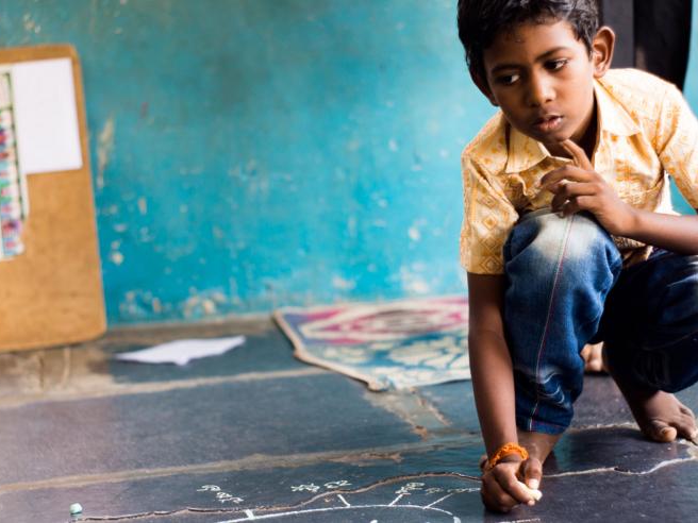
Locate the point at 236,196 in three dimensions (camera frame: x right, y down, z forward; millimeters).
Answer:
(-331, -193, 2859)

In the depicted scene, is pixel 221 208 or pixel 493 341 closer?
pixel 493 341

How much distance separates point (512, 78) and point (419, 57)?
1491 millimetres

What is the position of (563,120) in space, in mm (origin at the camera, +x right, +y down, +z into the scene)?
(315, -207, 1431)

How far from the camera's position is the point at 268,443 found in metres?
1.77

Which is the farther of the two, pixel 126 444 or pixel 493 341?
pixel 126 444

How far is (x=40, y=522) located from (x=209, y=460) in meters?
0.33

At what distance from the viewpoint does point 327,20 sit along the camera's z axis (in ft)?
9.24

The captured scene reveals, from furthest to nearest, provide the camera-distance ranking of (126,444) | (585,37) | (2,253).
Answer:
1. (2,253)
2. (126,444)
3. (585,37)

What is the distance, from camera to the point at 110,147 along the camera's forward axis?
277cm

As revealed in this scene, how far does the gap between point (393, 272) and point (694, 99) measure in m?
1.05

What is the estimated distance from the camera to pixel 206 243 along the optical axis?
9.40ft

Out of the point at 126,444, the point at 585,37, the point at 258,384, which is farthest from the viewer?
the point at 258,384

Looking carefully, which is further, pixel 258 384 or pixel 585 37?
pixel 258 384

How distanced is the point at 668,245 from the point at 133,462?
969mm

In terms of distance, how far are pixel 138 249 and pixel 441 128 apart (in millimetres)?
963

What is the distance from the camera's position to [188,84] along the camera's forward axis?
279 centimetres

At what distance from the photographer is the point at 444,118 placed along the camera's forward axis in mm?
2902

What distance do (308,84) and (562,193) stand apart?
1.58 metres

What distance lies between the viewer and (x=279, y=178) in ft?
9.41

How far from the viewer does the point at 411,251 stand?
9.68 feet

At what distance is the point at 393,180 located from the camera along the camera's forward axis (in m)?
2.91

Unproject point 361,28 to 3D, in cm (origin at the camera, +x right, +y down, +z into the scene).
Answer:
(4, -68, 283)
